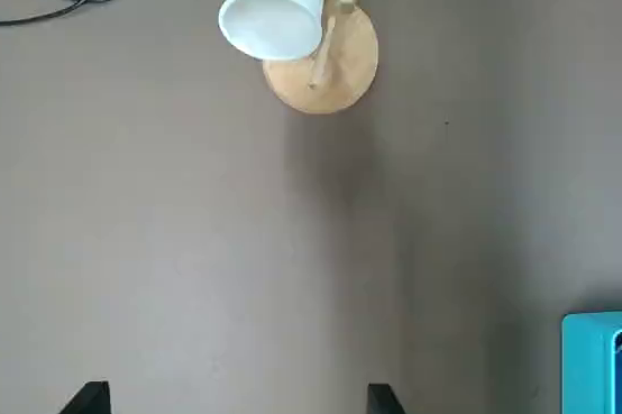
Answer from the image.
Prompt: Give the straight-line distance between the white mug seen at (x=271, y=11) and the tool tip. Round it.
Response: ~0.33 metres

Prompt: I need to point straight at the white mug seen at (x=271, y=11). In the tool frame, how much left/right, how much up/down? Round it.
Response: 0.01 metres right / 0.22 metres up

